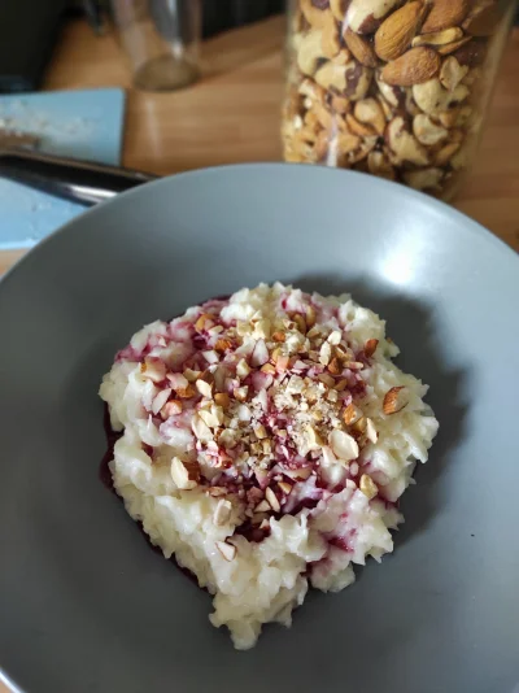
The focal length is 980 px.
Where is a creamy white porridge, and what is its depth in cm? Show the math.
Position in the image: (266, 445)
Edges: (251, 645), (269, 287)
Size in pixels = sqrt((269 - 251)^2 + (645 - 287)^2) = 358 px
Real size: about 11.9 cm
Depth = focal length * real size / size in pixels = 980 * 11.9 / 358 = 32.6 cm
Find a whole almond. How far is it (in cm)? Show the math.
Position in the image: (411, 68)
Edges: (383, 79), (439, 57)
Size in pixels = sqrt((439 - 383)^2 + (79 - 57)^2) = 60 px
Real size: about 2.2 cm
Depth = focal length * real size / size in pixels = 980 * 2.2 / 60 = 35.9 cm
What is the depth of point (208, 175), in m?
0.378
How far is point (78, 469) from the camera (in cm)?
33.3
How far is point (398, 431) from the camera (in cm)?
33.0
